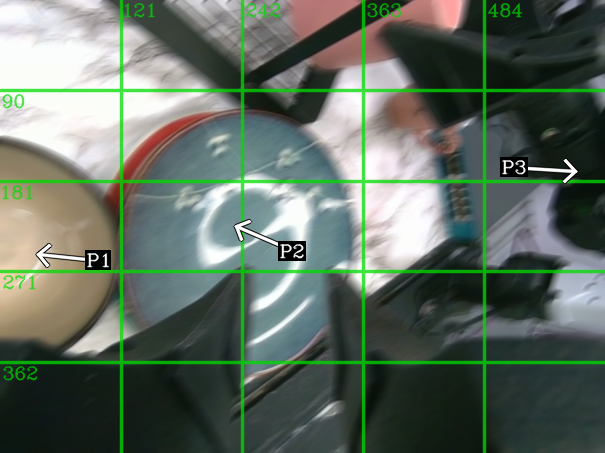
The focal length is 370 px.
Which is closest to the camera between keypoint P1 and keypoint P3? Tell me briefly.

keypoint P1

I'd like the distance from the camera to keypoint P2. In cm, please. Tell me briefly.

Somewhere near 30.4 centimeters.

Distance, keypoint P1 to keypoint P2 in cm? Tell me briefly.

Just about 13.7 centimeters.

